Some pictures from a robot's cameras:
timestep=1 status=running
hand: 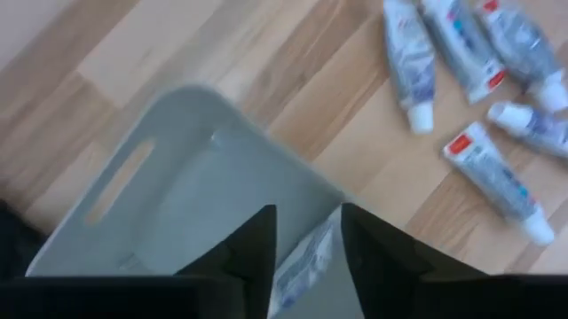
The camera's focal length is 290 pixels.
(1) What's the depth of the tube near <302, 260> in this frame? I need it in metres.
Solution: 0.212 m
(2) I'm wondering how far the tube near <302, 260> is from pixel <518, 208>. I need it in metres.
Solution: 0.167 m
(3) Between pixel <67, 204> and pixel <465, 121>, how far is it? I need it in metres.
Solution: 0.308 m
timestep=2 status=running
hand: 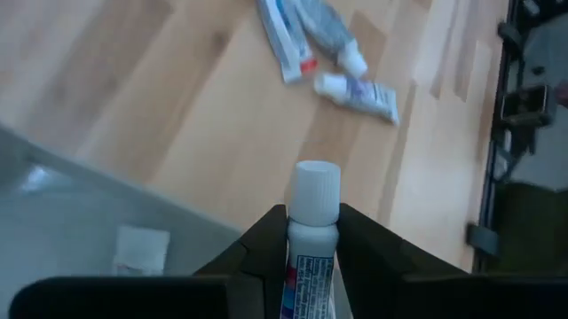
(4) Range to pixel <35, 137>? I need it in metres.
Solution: 0.155 m
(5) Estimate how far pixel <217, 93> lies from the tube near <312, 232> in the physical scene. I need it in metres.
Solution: 0.151 m
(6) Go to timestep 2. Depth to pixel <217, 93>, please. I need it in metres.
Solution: 0.207 m
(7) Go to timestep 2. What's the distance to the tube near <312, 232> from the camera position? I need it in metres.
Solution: 0.087 m
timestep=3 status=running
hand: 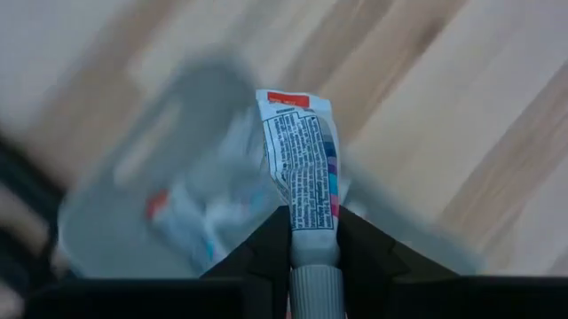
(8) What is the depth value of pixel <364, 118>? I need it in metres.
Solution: 0.229 m
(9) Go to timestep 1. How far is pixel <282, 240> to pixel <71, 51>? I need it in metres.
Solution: 0.204 m
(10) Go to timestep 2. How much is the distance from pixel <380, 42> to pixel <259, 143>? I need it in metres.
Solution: 0.182 m
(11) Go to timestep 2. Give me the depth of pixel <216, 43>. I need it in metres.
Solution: 0.213 m
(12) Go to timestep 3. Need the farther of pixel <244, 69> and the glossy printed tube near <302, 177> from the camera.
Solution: Pixel <244, 69>
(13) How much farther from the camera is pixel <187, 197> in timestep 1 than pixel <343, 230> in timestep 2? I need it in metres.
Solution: 0.117 m
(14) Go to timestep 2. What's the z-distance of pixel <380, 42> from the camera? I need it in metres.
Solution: 0.299 m
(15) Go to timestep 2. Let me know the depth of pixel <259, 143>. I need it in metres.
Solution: 0.217 m
